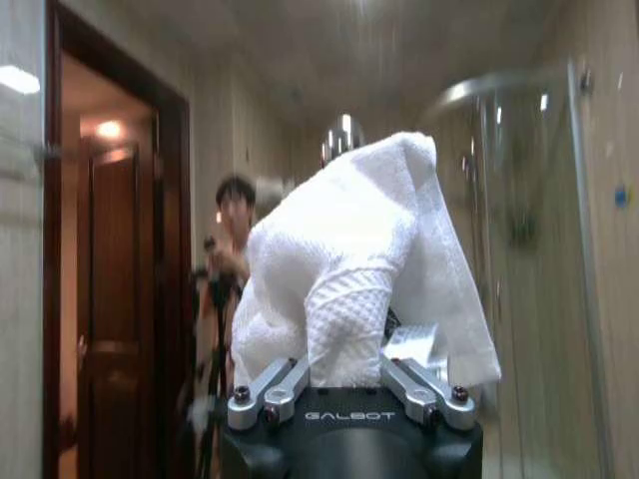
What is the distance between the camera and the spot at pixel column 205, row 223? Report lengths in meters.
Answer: 2.03 meters.
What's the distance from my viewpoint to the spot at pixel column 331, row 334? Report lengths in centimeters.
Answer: 15 centimeters.
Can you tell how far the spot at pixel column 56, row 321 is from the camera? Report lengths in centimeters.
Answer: 126 centimeters.
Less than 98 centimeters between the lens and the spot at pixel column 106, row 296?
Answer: No.
